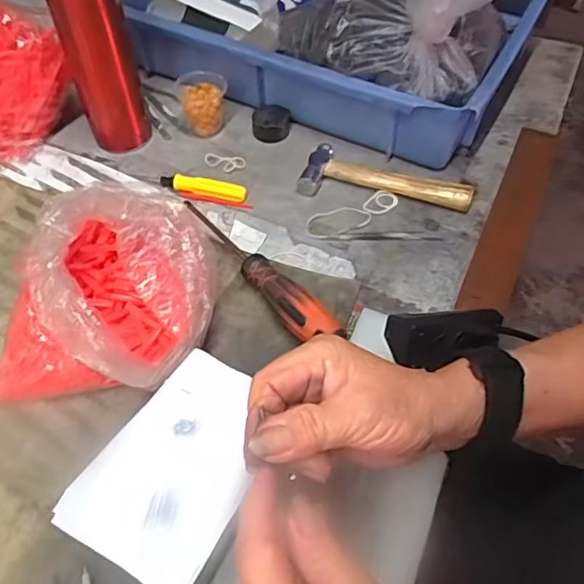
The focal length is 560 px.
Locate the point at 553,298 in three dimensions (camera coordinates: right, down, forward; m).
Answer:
(0.576, 0.014, 1.233)

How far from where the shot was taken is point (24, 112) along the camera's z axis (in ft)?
1.749

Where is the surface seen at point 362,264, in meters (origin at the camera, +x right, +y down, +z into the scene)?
(0.060, -0.023, 0.478)

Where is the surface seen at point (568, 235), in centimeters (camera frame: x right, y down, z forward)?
(66.9, -13.6, 135.7)

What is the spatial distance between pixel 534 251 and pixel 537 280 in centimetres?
8.0

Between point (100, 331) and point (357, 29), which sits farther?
point (357, 29)

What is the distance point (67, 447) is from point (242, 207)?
256 mm

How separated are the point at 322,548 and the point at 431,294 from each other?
26.1cm

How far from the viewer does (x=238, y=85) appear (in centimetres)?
59.4

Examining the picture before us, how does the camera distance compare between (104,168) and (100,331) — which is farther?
(104,168)

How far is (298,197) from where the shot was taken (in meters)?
0.531

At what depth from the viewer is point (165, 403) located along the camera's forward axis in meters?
0.360

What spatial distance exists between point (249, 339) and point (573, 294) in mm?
1032

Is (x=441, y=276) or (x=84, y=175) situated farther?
(x=84, y=175)

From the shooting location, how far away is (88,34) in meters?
0.479

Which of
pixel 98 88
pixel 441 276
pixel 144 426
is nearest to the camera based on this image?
pixel 144 426

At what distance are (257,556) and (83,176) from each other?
0.424 m

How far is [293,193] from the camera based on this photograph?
535 millimetres

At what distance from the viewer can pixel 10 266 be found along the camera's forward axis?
0.479 m

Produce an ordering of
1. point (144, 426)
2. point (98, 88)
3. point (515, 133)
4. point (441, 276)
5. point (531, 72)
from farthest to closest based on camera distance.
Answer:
point (531, 72)
point (515, 133)
point (98, 88)
point (441, 276)
point (144, 426)

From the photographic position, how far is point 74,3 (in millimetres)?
454

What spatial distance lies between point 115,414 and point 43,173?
27.3 cm

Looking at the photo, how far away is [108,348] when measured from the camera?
35.8cm
